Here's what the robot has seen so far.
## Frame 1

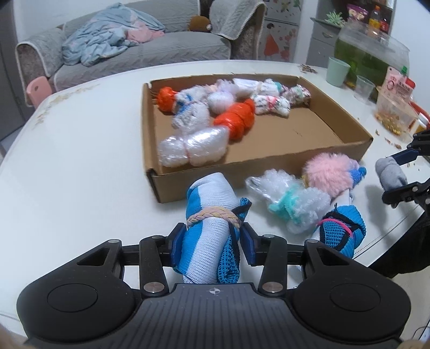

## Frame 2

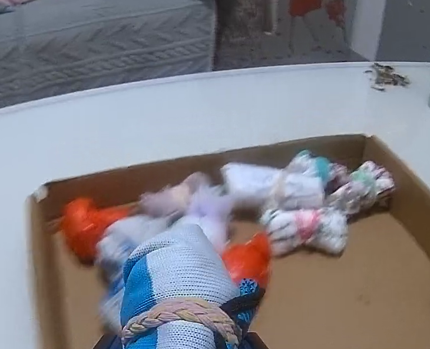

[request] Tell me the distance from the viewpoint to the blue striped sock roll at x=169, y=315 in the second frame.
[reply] 11.8 cm
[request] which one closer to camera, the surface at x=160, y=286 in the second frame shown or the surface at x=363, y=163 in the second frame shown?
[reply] the surface at x=160, y=286 in the second frame shown
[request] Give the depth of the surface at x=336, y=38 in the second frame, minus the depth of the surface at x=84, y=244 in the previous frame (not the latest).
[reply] 140.8 cm
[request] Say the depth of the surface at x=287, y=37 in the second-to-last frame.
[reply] 117.8 cm
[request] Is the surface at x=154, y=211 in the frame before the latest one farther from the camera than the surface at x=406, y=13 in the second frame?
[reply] no
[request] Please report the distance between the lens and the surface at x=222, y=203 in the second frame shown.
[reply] 32.8 cm
